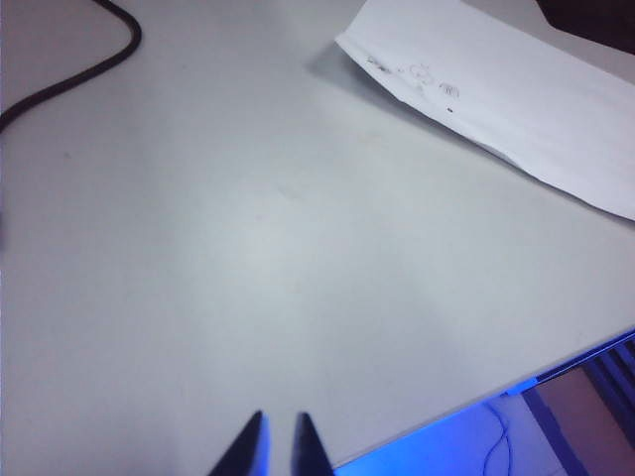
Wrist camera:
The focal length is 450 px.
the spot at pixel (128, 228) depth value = 18.3 cm.
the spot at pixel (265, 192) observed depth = 21.4 cm.
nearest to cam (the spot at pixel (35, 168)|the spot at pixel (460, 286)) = The spot at pixel (35, 168).
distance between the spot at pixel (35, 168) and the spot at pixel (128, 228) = 4.7 cm.
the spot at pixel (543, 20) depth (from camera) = 43.3 cm.
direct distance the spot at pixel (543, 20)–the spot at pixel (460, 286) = 34.9 cm.
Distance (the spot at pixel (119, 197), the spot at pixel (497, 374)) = 17.6 cm.
